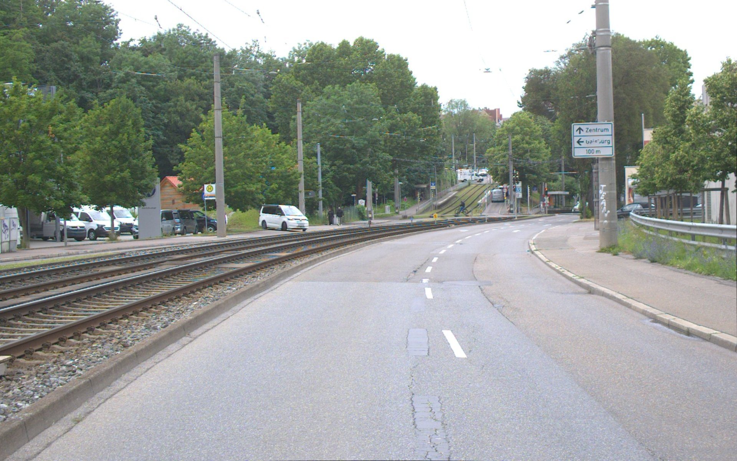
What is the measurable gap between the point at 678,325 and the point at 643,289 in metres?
6.58

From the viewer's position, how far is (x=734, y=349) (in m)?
14.4

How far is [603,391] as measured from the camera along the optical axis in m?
11.2

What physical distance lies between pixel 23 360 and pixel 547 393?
17.2 ft

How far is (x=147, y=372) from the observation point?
1192 cm

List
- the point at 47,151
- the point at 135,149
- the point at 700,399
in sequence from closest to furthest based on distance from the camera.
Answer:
the point at 700,399
the point at 47,151
the point at 135,149

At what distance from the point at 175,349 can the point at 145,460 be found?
20.0 feet

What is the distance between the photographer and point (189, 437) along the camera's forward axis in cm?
874

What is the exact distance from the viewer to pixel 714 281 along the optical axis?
2473cm

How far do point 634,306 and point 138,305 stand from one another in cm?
796

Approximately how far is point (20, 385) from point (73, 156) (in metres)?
52.4

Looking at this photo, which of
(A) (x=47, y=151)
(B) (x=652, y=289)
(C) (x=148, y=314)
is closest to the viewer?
(C) (x=148, y=314)

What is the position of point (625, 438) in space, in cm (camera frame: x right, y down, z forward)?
(176, 143, 892)

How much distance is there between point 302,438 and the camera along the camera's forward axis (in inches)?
338

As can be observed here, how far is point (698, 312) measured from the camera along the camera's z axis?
1868 cm

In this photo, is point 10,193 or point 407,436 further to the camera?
point 10,193

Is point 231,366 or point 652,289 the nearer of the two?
point 231,366

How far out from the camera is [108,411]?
9.69 metres

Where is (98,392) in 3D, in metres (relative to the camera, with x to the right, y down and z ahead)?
(-2.07, 1.28, 10.21)

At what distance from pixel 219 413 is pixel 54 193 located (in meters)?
51.7

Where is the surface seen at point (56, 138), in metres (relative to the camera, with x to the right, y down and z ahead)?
(-14.03, -3.91, 59.54)

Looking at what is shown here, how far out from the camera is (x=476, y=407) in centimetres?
1011
